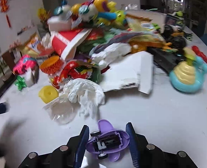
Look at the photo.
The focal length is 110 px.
foreground pick, the spot at (26, 50) vs the yellow cylinder at pixel (48, 93):
the yellow cylinder at pixel (48, 93)
foreground pick, the crumpled white tissue at pixel (85, 91) vs the small purple wheeled toy at pixel (108, 140):
the small purple wheeled toy
foreground pick, the torn white carton at pixel (133, 69) vs the spot at (146, 140):
the spot at (146, 140)
foreground pick, the spot at (111, 112) vs the spot at (164, 15):
the spot at (111, 112)
foreground pick, the spot at (110, 102) vs the spot at (67, 126):
the spot at (67, 126)
distance between the yellow cylinder at pixel (48, 93) and the torn white carton at pixel (133, 69):
152 millimetres
the spot at (143, 101) camera distance:
158 millimetres
the spot at (26, 50) distance from the crumpled white tissue at pixel (85, 91):
258 millimetres
